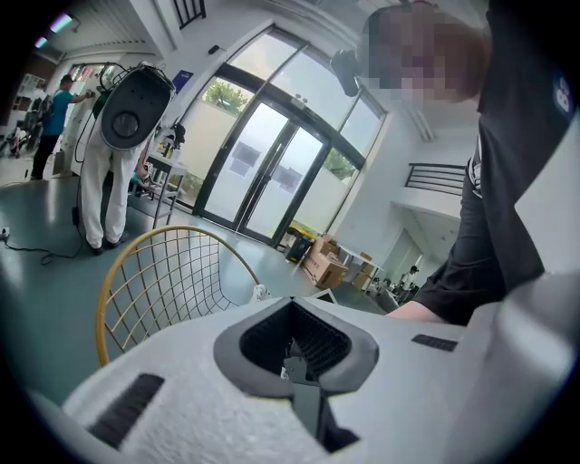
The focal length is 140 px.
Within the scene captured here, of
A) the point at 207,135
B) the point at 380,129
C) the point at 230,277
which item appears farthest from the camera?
the point at 380,129

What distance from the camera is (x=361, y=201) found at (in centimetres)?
260.6

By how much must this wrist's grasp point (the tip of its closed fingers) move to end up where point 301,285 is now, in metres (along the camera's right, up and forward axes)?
(0.149, -0.717, 1.715)

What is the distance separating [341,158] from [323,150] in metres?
0.45

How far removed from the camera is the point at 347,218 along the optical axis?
8.665 feet

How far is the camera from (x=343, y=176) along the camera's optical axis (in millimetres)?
2640

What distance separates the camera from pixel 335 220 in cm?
278.0

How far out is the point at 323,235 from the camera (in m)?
2.81

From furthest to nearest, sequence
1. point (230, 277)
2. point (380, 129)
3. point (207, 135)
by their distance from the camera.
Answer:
point (380, 129)
point (207, 135)
point (230, 277)

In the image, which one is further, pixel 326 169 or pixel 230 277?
pixel 326 169

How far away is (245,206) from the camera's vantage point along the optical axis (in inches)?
89.01

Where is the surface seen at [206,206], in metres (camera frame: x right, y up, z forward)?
(-1.420, 0.419, 2.087)

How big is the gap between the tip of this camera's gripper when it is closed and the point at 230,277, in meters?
1.38

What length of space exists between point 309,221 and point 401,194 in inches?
90.97

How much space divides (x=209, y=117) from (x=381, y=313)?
17.019ft

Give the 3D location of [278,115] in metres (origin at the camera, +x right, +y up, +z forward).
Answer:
(-0.196, 1.990, 1.939)

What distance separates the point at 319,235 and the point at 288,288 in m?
1.56

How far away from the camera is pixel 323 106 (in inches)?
80.47

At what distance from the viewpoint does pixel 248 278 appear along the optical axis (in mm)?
1413

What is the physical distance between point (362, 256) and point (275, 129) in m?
3.03

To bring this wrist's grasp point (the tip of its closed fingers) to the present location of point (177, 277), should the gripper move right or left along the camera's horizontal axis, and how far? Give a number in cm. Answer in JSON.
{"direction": "left", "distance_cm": 98.6}

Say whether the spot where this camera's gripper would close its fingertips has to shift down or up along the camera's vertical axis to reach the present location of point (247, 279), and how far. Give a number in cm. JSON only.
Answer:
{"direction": "down", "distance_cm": 47.5}

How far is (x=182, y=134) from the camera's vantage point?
1326mm

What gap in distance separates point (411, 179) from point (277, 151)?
3200 millimetres

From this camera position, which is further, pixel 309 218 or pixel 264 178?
pixel 309 218

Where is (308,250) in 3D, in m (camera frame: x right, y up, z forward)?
(0.348, -0.372, 2.533)

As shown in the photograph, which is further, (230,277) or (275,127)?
(275,127)
